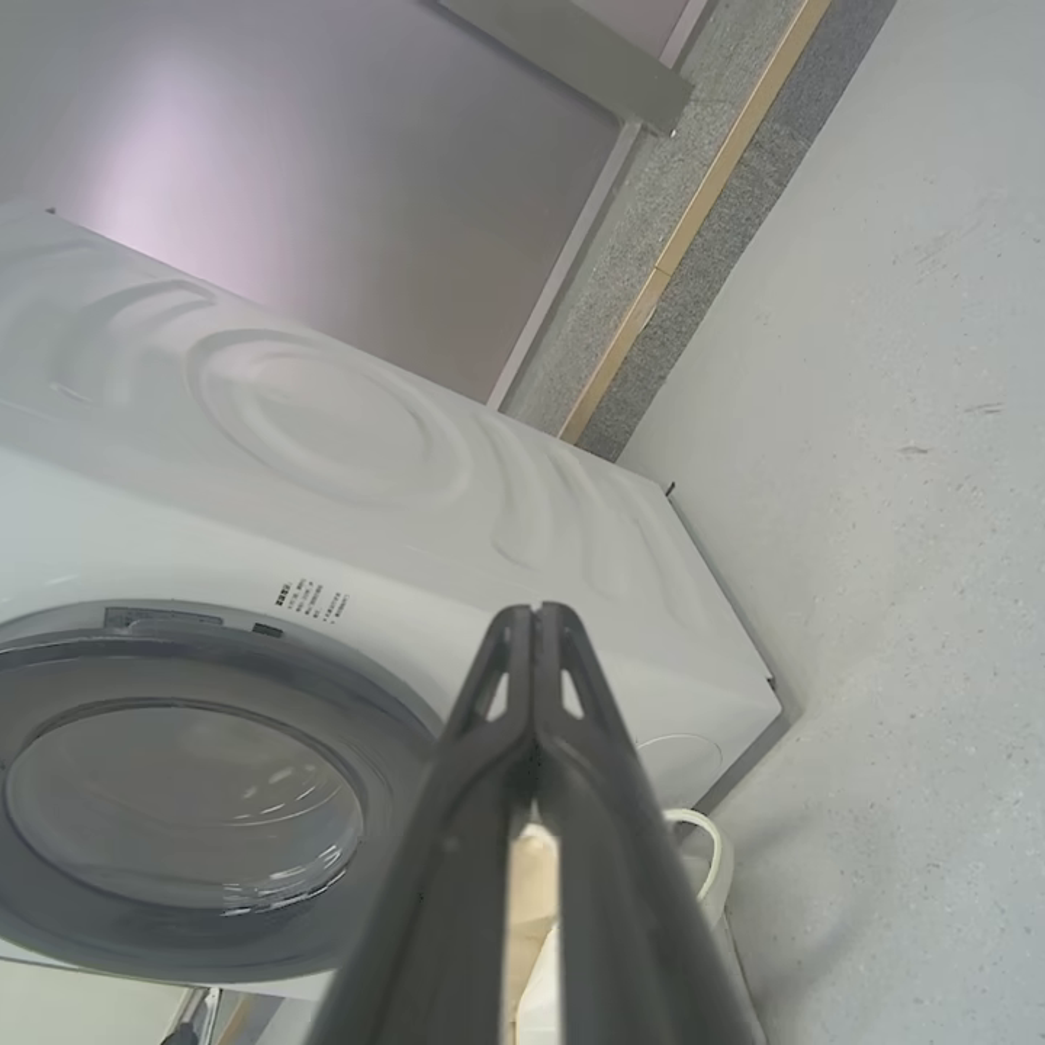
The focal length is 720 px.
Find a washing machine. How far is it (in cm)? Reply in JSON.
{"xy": [126, 542], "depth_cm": 47.2}
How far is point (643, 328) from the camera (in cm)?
108.5
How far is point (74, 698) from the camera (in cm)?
51.3
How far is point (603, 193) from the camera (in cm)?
122.4
